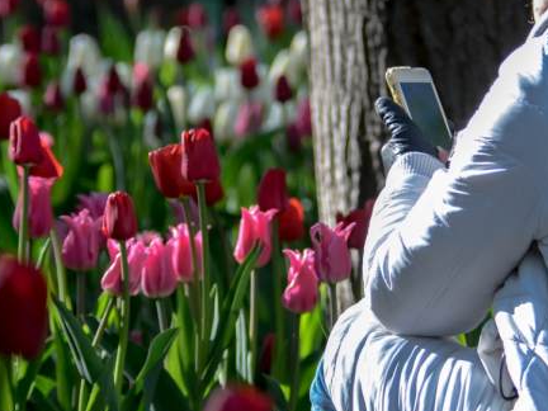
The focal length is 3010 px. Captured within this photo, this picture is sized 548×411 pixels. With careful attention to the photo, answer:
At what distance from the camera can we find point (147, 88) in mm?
8204

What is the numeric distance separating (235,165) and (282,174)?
3093mm

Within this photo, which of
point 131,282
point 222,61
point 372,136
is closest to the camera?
point 131,282

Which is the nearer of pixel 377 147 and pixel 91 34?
pixel 377 147

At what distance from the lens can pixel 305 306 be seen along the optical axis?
16.8 ft

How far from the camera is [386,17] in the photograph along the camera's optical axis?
6.68 metres

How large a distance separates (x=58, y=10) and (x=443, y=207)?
21.6 feet

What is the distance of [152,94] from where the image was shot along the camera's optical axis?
833 centimetres

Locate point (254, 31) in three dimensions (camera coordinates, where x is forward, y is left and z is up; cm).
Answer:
(1541, 10, 89)

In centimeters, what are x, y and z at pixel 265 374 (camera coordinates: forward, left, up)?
(526, 1, -30)

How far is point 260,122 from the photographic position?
9.03 metres

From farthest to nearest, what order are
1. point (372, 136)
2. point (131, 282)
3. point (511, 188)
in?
point (372, 136), point (131, 282), point (511, 188)

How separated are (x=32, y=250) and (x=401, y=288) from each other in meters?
2.02

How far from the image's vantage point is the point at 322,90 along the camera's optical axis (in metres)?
6.95

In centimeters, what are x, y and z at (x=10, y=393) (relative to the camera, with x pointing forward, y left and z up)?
(484, 42, -30)

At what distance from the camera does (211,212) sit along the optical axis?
6016 millimetres

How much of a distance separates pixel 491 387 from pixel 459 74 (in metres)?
2.68

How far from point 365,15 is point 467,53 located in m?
0.24

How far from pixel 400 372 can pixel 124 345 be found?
0.71m

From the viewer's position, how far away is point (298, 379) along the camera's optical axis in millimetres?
5300

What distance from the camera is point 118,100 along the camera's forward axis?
29.6 feet

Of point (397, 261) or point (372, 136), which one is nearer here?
point (397, 261)

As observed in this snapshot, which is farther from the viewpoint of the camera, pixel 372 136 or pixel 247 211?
pixel 372 136
